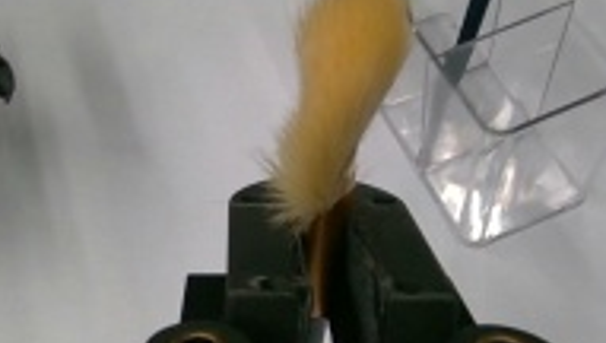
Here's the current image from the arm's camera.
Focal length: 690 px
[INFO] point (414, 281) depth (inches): 3
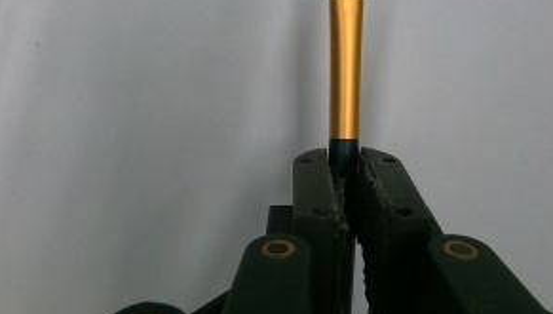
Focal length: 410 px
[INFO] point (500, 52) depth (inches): 5
